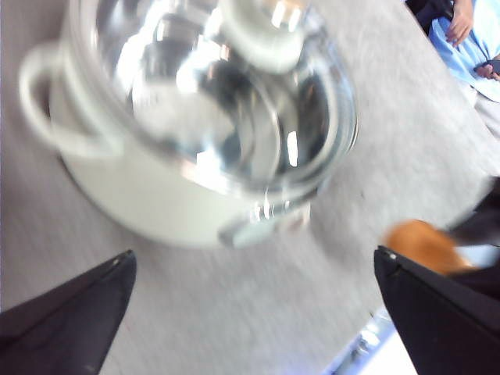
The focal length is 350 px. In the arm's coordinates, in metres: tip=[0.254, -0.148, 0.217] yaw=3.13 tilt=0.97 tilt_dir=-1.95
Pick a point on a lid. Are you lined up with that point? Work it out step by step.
Lid: at (248, 115)
Where the gripper would land, going straight down: (138, 333)
Error right in the image ≈ 0.077 m
Error up in the image ≈ 0.230 m
Image right, in the arm's axes = (cos(yaw), sin(yaw)) = (cos(3.13), sin(3.13)) = (-1.000, 0.012)
Image up, in the arm's axes = (-sin(yaw), cos(yaw)) = (-0.012, -1.000)
Move = error right × image right + error up × image up = 0.077 × (-1.000, 0.012) + 0.230 × (-0.012, -1.000) = (-0.080, -0.229) m
New position = tip + move = (0.254, -0.148) + (-0.080, -0.229) = (0.174, -0.377) m
Length of the move = √((-0.080)² + (-0.229)²) = 0.243 m
Lined up (within 0.02 m)? 0.243 ≥ 0.02, so no
